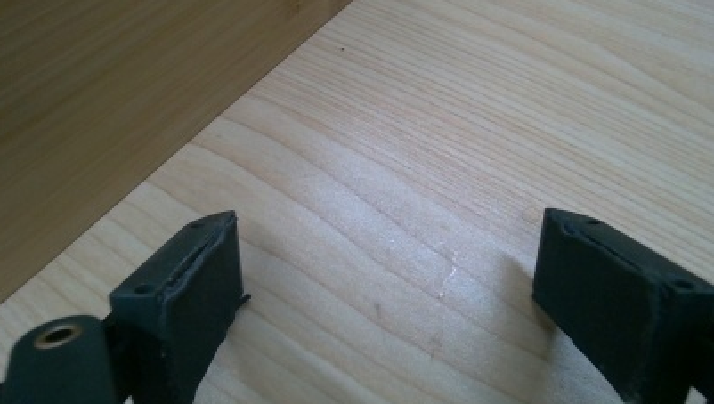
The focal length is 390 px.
[INFO] less depth (the spot at pixel (647,381) vs the spot at pixel (438,118)): spot at pixel (647,381)
[INFO] the spot at pixel (365,88) depth (mm): 137
[INFO] the spot at pixel (61,177) vs the spot at pixel (649,113) nearer: spot at pixel (61,177)
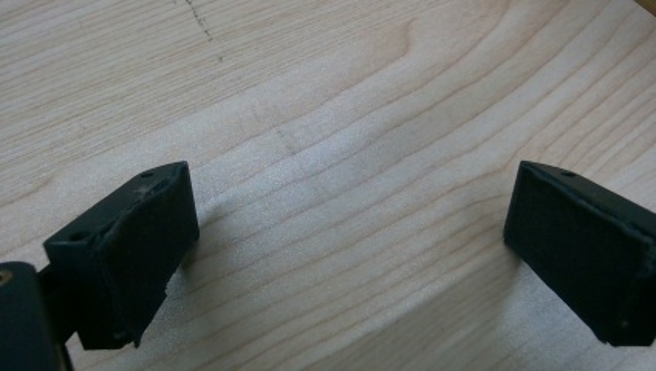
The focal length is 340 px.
[INFO] less depth (the spot at pixel (262,57) vs the spot at pixel (585,201)): spot at pixel (585,201)
[INFO] the spot at pixel (269,153) depth (mm): 107
[INFO] the spot at pixel (121,42) vs the spot at pixel (471,285) nearer: spot at pixel (471,285)
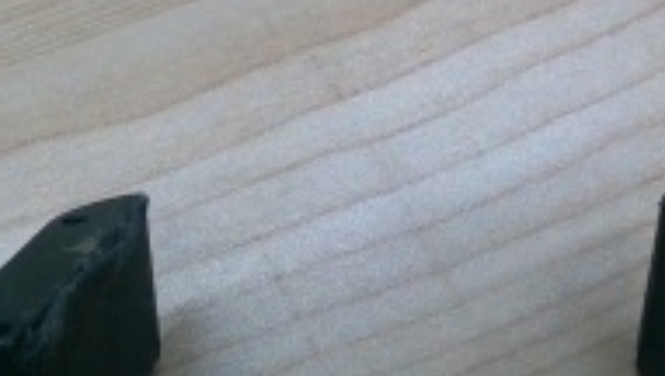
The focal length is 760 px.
[INFO] less depth (the spot at pixel (47,255) vs the spot at pixel (503,102)): spot at pixel (47,255)
[INFO] the spot at pixel (186,283) depth (mm): 108
[INFO] the spot at pixel (269,137) vs the spot at pixel (423,374) nearer: spot at pixel (423,374)
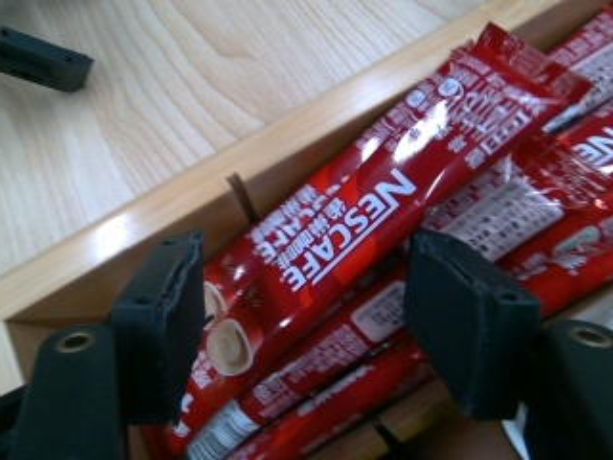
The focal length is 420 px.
[INFO] less depth (the spot at pixel (265,131) vs the spot at pixel (45,430)): spot at pixel (45,430)
[INFO] the spot at pixel (290,324) depth (mm): 104
[INFO] the spot at pixel (184,129) vs the spot at pixel (382,142) nearer: spot at pixel (382,142)
